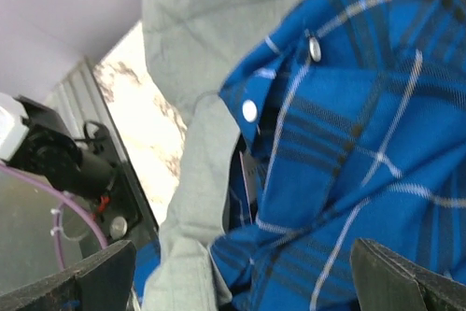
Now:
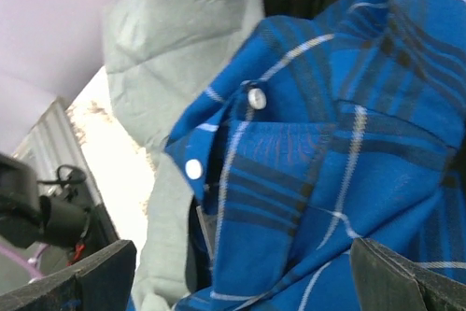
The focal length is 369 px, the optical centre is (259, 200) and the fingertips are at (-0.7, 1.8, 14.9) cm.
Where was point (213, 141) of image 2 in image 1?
[270, 86]
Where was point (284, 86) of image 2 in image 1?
[338, 42]
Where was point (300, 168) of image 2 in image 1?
[354, 110]
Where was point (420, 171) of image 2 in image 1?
[463, 115]
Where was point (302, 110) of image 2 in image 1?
[353, 64]
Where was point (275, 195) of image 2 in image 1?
[326, 135]
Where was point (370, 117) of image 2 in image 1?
[426, 63]
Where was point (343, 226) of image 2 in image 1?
[385, 166]
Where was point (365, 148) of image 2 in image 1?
[417, 92]
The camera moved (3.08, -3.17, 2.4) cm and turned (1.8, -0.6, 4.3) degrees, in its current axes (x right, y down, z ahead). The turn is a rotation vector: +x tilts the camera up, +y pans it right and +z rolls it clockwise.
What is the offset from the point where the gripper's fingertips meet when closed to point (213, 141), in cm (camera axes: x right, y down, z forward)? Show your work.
In image 1: (270, 86)
Lens distortion: small
Corrected for the turn = (270, 86) rotated by (-1.8, 0.6, -4.3) degrees = (266, 98)
Disparity in x = 266 - 213 = 53 px
Pixels from centre = 266 - 259 = 7 px
Depth = (focal length * move right - pixels from centre * move ahead) / disparity = (369 * 3.08 - 7 * 2.4) / 53 = (1136.52 - 16.8) / 53 = 1119.72 / 53 = 21.1 cm
Right of the camera = (x - centre x) * depth / focal length = (213 - 259) * 21.1 / 369 = -2.6 cm
Down from the camera = (y - centre y) * depth / focal length = (141 - 200) * 21.1 / 369 = -3.4 cm
Offset = (right, down, depth) - fingertips = (-2.6, -3.4, 21.1) - (-0.7, 1.8, 14.9) = (-1.9, -5.2, 6.2) cm
If I closed now, would that point be between the fingertips? no
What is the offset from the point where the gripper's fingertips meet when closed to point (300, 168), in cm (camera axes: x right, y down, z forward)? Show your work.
In image 1: (354, 110)
Lens distortion: small
Corrected for the turn = (354, 110) rotated by (-1.8, 0.6, -4.3) degrees = (351, 115)
Disparity in y = 115 - 168 = -53 px
Pixels from centre = 115 - 200 = -85 px
Depth = (focal length * move down - pixels from centre * move ahead) / disparity = (369 * (-3.17) - (-85) * 2.4) / (-53) = (-1169.73 - (-204)) / (-53) = -965.73 / (-53) = 18.2 cm
Right of the camera = (x - centre x) * depth / focal length = (300 - 259) * 18.2 / 369 = 2.0 cm
Down from the camera = (y - centre y) * depth / focal length = (168 - 200) * 18.2 / 369 = -1.6 cm
Offset = (right, down, depth) - fingertips = (2.0, -1.6, 18.2) - (-0.7, 1.8, 14.9) = (2.7, -3.4, 3.3) cm
If I closed now, would that point be between the fingertips? no
